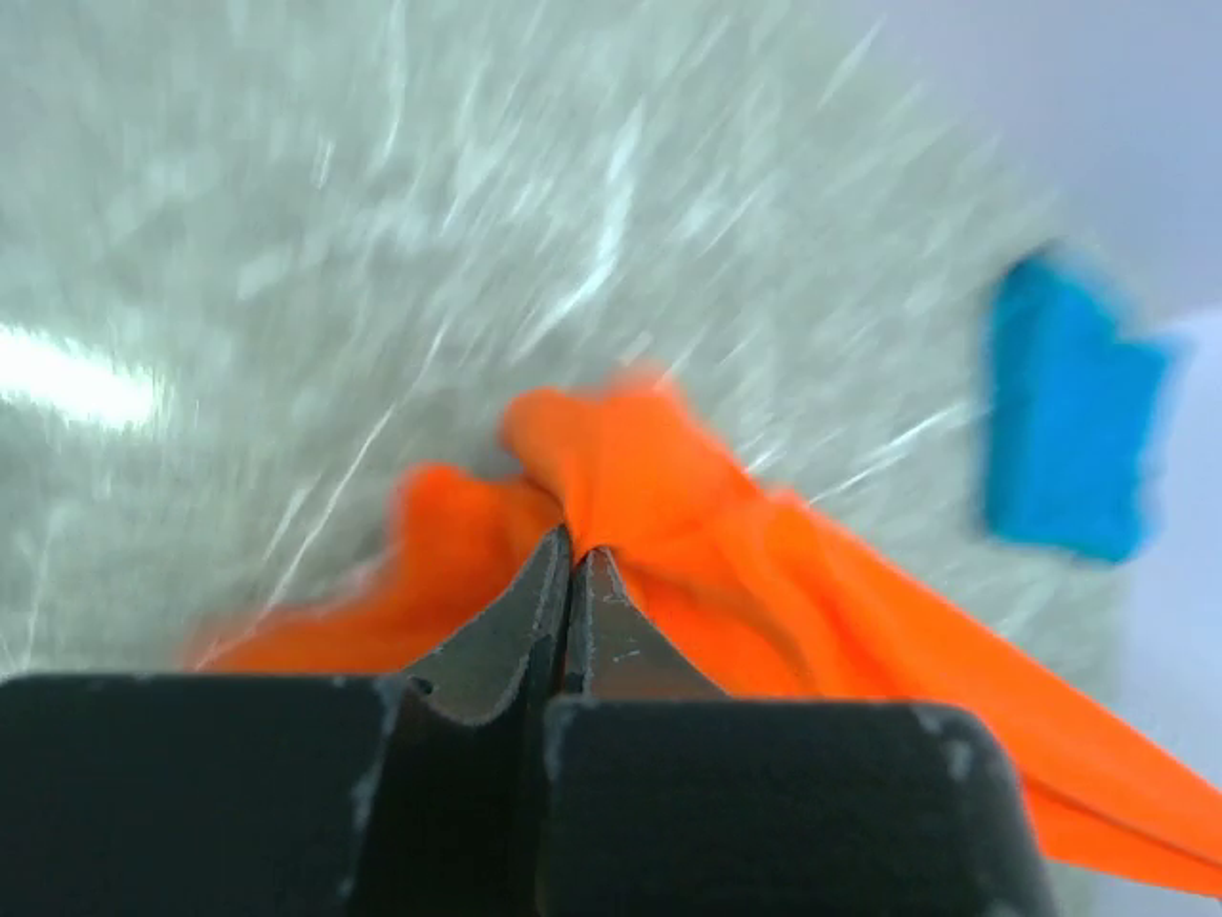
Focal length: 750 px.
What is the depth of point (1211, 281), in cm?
70.7
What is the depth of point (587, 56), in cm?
40.2
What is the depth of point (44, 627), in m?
0.264
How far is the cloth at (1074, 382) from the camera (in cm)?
65.7
